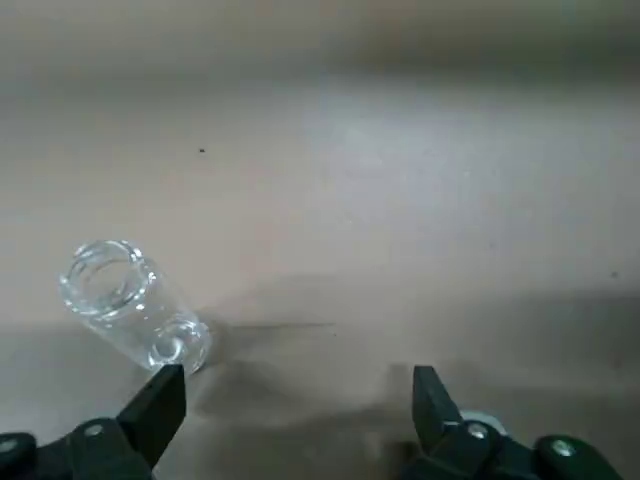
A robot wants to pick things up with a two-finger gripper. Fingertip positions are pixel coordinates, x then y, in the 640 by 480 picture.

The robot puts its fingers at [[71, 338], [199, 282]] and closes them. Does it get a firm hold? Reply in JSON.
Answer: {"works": true}

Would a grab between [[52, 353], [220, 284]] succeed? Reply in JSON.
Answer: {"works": true}

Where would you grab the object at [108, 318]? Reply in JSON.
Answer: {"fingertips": [[74, 338], [194, 277]]}

